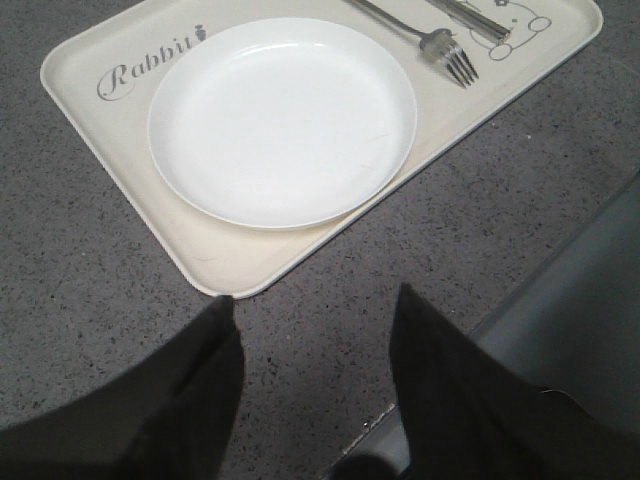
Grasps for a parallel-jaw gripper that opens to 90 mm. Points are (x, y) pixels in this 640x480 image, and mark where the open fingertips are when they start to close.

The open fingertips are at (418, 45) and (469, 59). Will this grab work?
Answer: No

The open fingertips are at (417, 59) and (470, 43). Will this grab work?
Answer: Yes

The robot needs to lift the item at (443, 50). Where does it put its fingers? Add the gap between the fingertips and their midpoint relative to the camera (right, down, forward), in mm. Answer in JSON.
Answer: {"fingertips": [[419, 59], [467, 45]], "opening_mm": 41, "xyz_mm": [95, -128, 381]}

